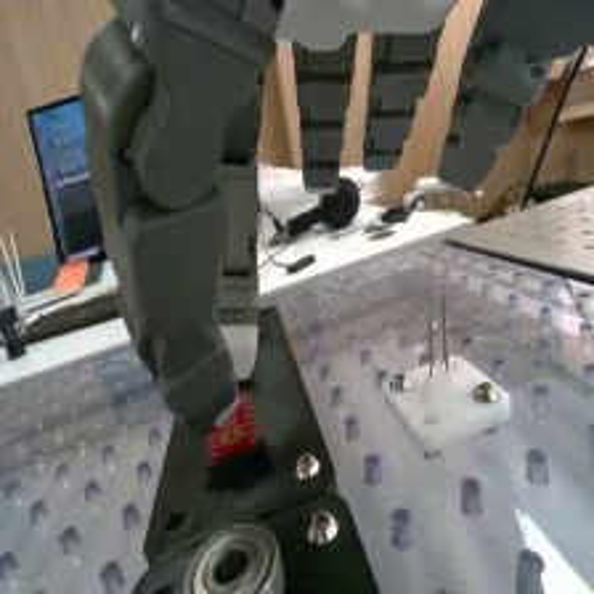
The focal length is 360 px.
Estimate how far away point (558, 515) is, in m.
0.104
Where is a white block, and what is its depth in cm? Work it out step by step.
Location: (449, 417)
Opposite edges: (400, 419), (491, 382)
Apparent size = √((491 − 400)² + (419 − 382)²) = 98 px
Real size ≈ 3.8 cm
Depth = focal length × real size ÷ apparent size = 360 × 3.8 ÷ 98 = 14.0 cm
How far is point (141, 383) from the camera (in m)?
0.266
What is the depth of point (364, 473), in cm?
13.7
